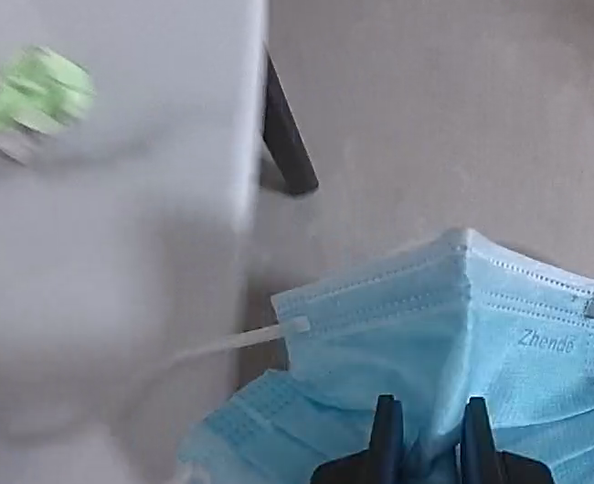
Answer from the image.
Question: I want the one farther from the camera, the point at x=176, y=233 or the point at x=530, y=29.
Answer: The point at x=530, y=29.

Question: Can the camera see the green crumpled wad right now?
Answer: Yes.

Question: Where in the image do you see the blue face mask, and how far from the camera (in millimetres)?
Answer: x=493, y=349, 119 millimeters

